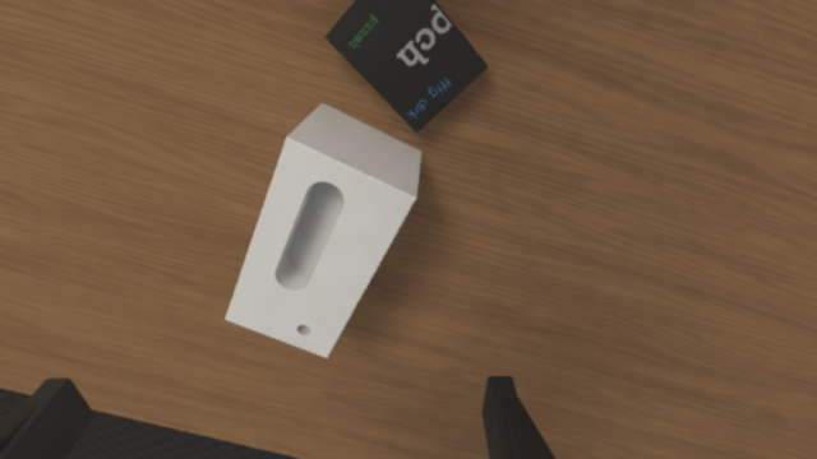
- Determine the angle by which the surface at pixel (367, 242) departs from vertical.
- around 90 degrees
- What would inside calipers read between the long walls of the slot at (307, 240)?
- around 15mm
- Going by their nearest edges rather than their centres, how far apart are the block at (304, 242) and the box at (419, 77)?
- around 11mm
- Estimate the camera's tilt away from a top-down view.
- around 31 degrees
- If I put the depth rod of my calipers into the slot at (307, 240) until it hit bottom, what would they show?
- around 15mm
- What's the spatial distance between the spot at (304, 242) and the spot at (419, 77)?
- around 88mm
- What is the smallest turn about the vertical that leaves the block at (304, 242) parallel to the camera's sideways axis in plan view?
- around 64 degrees
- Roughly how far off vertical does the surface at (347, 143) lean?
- around 0 degrees
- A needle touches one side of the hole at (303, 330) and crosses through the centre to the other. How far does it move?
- around 7mm
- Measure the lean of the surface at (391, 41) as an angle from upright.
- around 90 degrees
